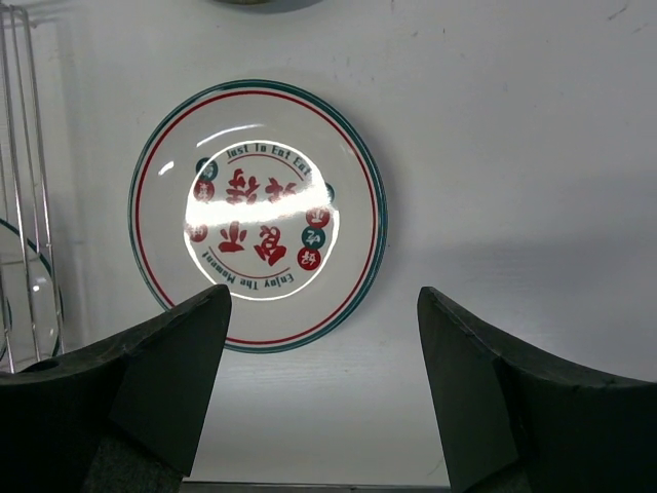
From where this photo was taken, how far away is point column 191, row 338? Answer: 11.2 cm.
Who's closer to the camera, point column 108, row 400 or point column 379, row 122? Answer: Point column 108, row 400.
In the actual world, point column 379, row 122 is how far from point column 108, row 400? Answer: 26.2 cm.
